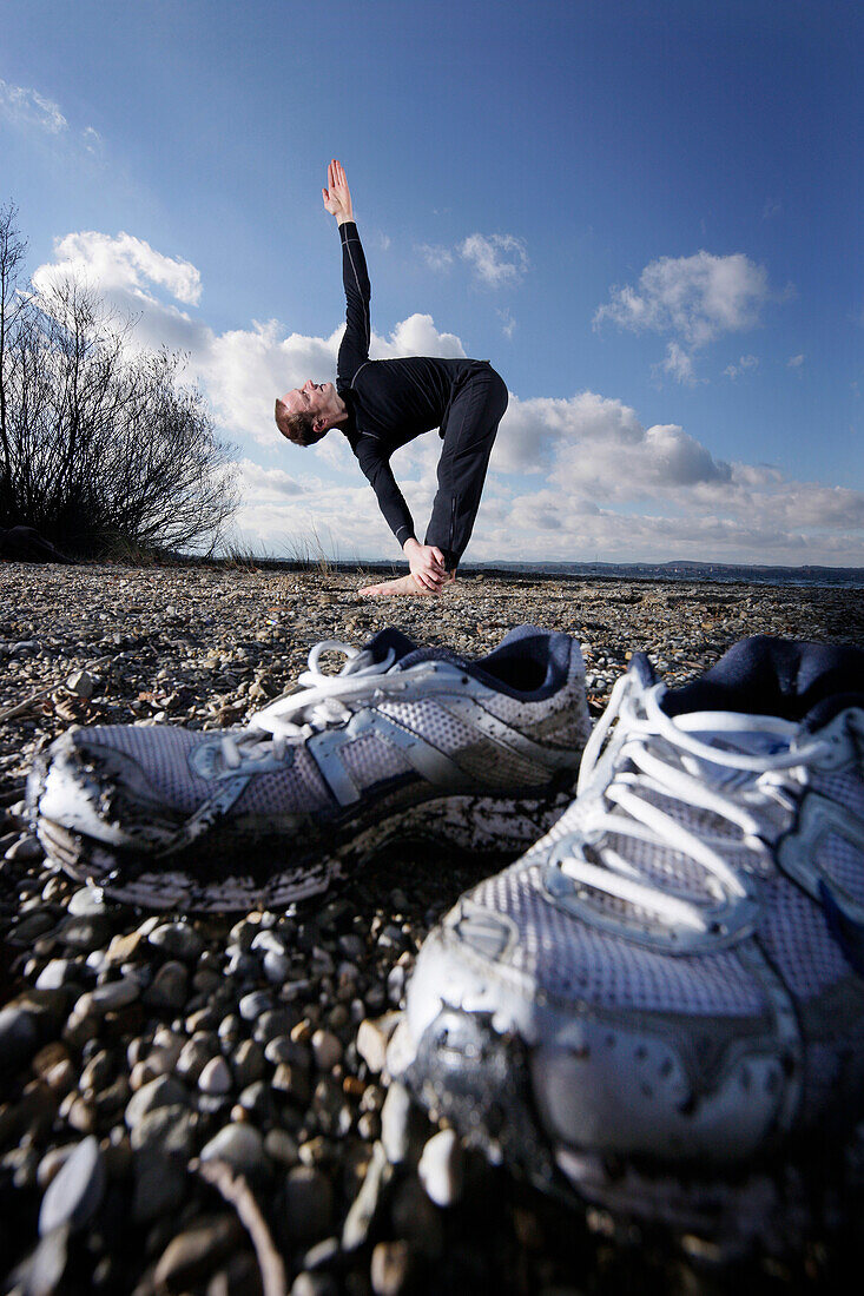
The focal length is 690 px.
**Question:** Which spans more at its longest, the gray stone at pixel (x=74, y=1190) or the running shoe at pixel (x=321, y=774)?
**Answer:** running shoe

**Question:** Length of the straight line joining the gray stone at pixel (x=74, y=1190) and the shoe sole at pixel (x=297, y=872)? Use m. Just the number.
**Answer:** 0.144

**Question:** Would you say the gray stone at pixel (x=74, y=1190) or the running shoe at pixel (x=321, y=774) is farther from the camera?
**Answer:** running shoe

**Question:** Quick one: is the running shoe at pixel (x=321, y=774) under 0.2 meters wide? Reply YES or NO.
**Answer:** YES

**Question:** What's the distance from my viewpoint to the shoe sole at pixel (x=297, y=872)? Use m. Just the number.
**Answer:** 0.335

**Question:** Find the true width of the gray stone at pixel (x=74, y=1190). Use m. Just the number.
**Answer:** 0.016

